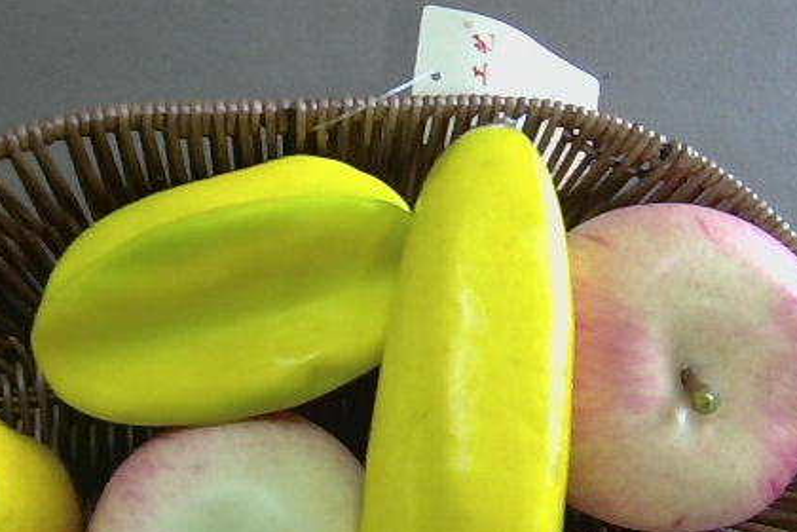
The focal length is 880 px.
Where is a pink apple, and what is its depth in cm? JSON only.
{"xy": [704, 380], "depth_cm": 20.0}
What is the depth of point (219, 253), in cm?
20.3
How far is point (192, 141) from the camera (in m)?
0.23
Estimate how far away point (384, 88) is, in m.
0.28
